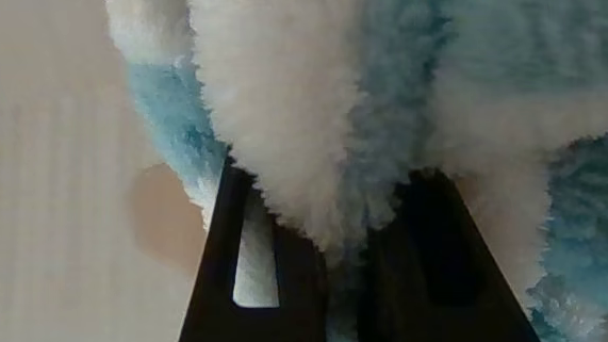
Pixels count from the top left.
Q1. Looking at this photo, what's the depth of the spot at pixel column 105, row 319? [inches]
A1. 10.4in

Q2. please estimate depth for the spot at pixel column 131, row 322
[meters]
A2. 0.262m

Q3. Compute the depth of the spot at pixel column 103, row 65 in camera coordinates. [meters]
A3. 0.269m

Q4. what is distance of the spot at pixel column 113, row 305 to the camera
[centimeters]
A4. 26.4cm

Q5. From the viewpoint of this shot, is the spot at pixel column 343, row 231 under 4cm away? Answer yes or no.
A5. No

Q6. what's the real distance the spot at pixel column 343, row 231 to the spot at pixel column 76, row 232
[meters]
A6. 0.199m

